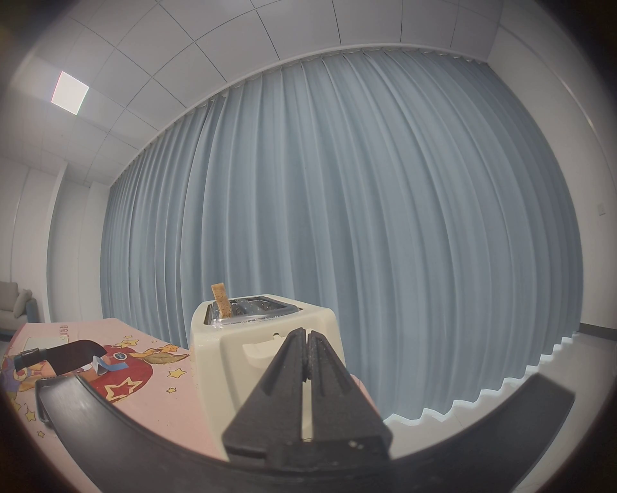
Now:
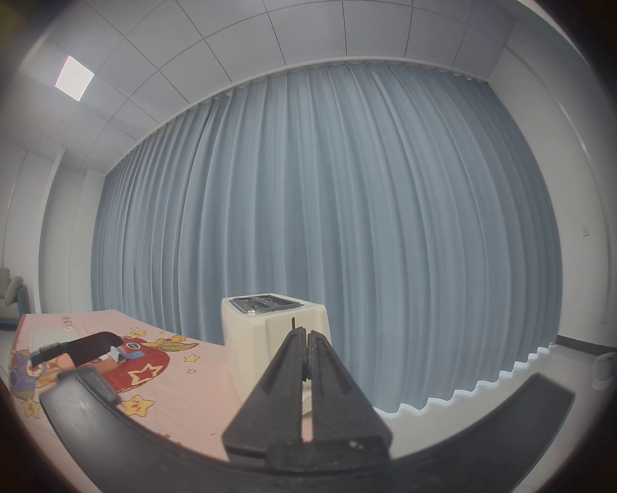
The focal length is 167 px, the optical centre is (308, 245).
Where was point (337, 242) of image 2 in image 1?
[347, 234]
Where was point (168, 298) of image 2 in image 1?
[172, 305]
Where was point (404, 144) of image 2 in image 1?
[410, 125]
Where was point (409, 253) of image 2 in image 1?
[427, 241]
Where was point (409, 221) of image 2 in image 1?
[424, 206]
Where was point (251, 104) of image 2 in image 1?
[247, 102]
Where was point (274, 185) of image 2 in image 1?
[274, 180]
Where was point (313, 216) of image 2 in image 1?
[318, 208]
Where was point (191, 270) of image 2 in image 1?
[193, 275]
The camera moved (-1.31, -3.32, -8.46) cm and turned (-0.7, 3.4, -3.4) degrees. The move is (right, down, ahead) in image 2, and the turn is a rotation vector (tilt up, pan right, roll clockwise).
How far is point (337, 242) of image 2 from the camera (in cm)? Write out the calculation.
In image 1: (347, 234)
Lens distortion: small
Without the rotation = (347, 234) rotated by (0.7, -3.4, 3.4) degrees = (337, 234)
Parallax in y = 234 − 242 = -8 px, too small to triangulate
Depth by eye ≈ 85.3 cm
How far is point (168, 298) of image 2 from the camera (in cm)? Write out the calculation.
In image 1: (172, 305)
Lens distortion: too large to triangulate
Depth by eye ≈ 101.6 cm
